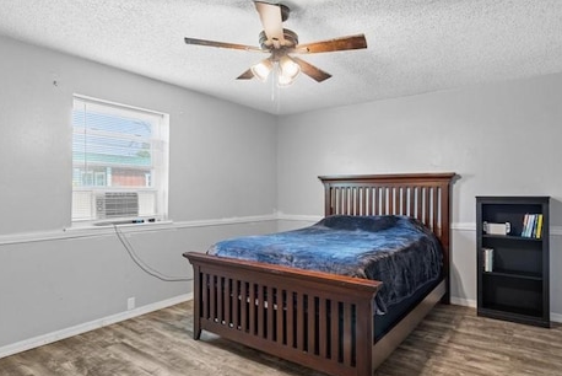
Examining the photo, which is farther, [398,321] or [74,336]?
[74,336]

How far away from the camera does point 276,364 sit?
2.52m

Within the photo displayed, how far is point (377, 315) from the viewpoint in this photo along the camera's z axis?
7.18ft

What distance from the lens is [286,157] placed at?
5424 mm

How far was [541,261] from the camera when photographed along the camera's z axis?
3100mm

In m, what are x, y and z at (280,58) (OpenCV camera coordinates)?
(0.01, -0.92, 2.46)

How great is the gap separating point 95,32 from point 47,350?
2.56 meters

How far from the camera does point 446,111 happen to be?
3889 millimetres

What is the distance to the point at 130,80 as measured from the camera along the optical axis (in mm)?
3750

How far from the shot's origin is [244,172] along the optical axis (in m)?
4.96

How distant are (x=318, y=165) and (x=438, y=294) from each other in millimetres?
2432

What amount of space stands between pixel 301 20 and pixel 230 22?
0.52 metres

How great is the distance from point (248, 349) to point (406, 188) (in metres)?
2.62

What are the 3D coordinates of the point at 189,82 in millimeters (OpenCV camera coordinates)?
(-1001, -1176, 3999)

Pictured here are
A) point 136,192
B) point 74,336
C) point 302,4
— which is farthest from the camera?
point 136,192

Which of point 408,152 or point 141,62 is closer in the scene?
point 141,62

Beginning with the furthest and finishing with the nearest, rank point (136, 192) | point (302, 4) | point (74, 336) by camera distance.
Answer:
1. point (136, 192)
2. point (74, 336)
3. point (302, 4)

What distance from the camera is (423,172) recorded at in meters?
3.99

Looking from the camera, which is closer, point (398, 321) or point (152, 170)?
point (398, 321)

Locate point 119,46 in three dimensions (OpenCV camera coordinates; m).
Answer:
(-1.33, -1.19, 3.07)

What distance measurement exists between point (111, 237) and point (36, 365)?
3.93ft

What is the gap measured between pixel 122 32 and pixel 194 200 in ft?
6.67

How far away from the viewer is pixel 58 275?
320 centimetres
